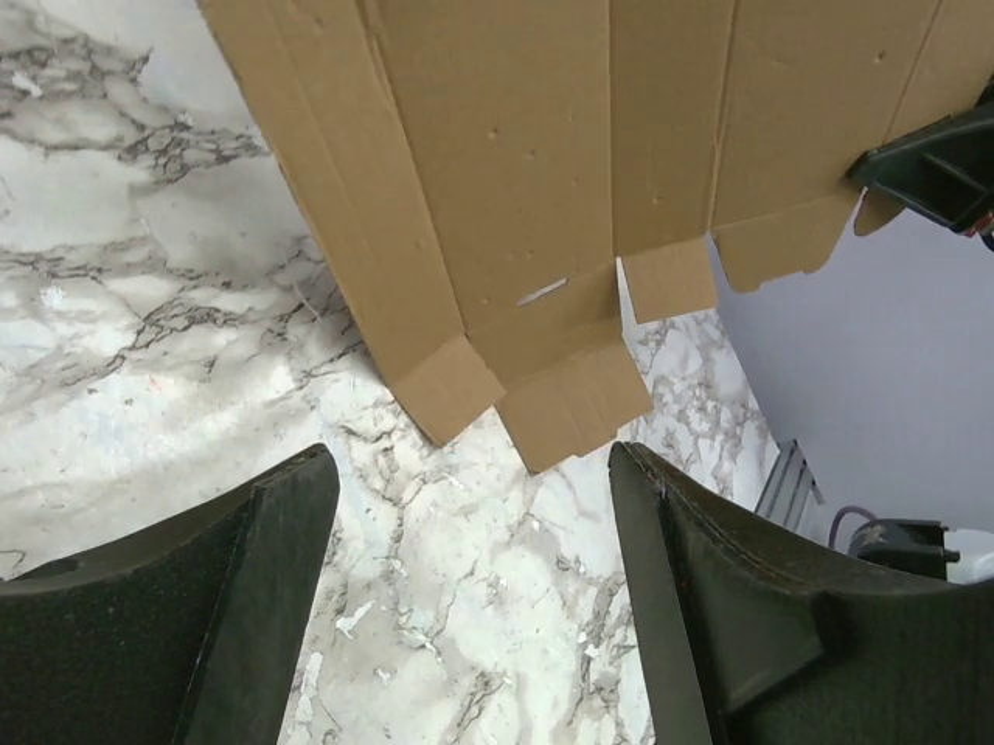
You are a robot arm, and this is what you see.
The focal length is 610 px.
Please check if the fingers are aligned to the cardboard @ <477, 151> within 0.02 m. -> yes
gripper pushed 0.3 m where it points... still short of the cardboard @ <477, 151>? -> no
